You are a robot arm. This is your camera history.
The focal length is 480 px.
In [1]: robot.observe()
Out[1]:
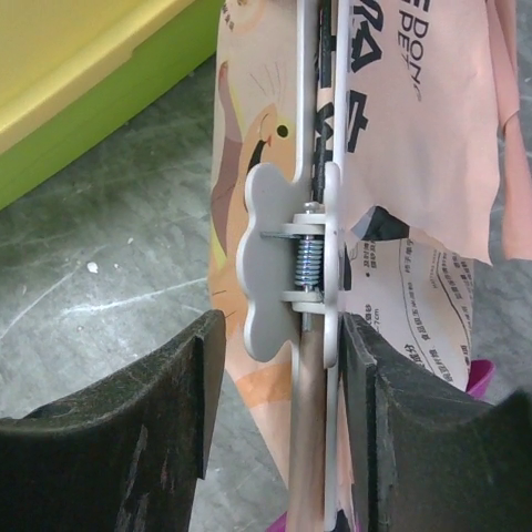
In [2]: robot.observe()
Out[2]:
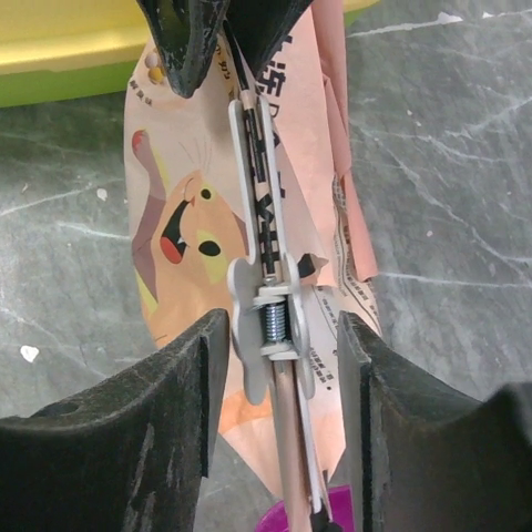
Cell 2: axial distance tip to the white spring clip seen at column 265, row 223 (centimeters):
3
